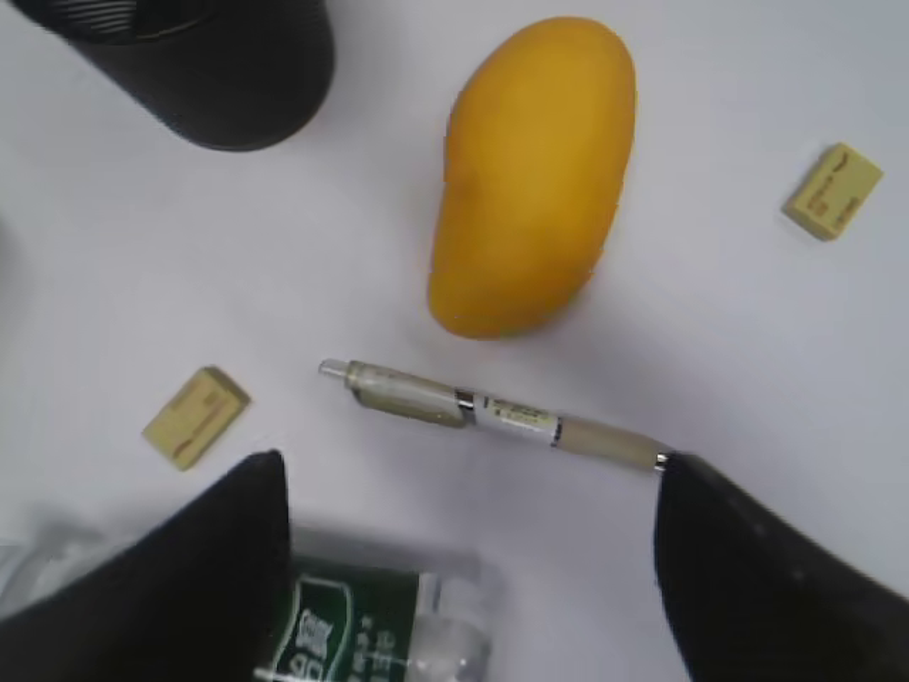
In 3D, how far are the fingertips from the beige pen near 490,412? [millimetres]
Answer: 140
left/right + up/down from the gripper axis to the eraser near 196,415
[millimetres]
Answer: left 96, then down 52
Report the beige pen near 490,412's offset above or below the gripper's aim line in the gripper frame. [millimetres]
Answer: down 55
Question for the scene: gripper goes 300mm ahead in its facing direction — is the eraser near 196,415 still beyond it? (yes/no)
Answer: No.
